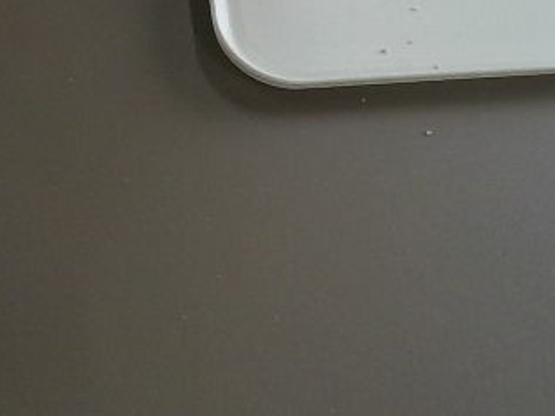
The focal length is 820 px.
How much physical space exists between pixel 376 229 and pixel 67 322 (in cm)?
12.7

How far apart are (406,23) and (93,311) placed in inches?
7.38

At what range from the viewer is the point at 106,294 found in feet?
1.02

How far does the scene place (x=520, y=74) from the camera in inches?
14.42

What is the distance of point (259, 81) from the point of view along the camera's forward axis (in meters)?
0.35

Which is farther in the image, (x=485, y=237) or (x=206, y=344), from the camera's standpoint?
(x=485, y=237)

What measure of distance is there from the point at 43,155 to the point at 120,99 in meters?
0.04

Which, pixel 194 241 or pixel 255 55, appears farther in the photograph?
pixel 255 55

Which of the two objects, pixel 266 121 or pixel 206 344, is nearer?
pixel 206 344

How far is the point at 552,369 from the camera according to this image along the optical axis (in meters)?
0.34

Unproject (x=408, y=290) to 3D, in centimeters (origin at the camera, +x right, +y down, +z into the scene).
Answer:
(5.3, 3.3, 33.5)

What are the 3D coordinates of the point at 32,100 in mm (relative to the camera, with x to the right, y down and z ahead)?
(-98, -43, 329)

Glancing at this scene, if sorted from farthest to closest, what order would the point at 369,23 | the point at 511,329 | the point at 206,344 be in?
1. the point at 369,23
2. the point at 511,329
3. the point at 206,344

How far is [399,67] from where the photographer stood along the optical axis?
14.25 inches

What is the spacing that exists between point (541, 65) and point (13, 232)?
0.24 meters

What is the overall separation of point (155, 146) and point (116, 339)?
0.255ft

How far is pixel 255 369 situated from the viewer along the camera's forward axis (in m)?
0.31

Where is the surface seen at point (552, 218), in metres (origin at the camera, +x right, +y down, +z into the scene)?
(0.120, 0.005, 0.356)

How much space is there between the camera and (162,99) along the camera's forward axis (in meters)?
0.34

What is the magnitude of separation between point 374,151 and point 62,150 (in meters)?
0.13

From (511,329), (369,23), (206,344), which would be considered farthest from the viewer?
(369,23)

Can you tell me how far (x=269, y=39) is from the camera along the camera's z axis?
1.159 feet

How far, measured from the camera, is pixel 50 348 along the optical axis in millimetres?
303
